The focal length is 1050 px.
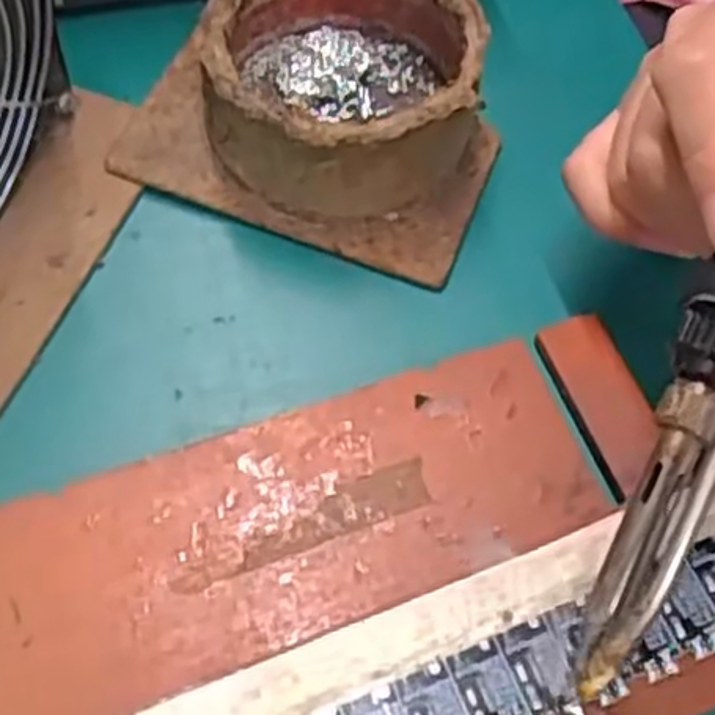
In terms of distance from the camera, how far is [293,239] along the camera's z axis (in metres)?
0.31

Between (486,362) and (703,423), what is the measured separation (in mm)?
78

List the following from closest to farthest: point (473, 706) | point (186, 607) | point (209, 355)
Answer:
point (473, 706), point (186, 607), point (209, 355)

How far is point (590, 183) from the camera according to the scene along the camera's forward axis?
269 millimetres

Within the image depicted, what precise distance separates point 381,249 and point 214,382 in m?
0.06

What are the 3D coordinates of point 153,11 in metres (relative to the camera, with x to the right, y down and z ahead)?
(-0.073, -0.122, 0.357)

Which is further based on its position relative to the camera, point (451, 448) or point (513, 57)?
point (513, 57)

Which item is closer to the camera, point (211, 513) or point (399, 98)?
point (211, 513)

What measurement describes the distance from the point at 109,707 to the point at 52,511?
0.05 meters

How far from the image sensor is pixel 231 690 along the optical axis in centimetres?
21.6

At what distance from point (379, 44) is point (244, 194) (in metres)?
0.07

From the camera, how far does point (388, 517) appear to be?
0.27 meters

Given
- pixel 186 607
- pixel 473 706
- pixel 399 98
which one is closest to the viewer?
pixel 473 706

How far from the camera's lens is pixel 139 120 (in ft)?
1.06

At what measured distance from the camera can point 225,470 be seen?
27.1 cm

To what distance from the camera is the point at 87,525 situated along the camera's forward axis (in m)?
0.26

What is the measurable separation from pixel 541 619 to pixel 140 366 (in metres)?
0.13

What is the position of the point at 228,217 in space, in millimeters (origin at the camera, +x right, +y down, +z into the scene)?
(-39, -42, 311)

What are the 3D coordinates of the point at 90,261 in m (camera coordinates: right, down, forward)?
(-0.078, -0.029, 0.304)

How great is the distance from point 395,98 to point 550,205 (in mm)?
64

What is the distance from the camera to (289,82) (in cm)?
32.8

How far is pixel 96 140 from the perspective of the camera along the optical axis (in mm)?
318

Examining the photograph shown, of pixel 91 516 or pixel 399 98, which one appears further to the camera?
pixel 399 98
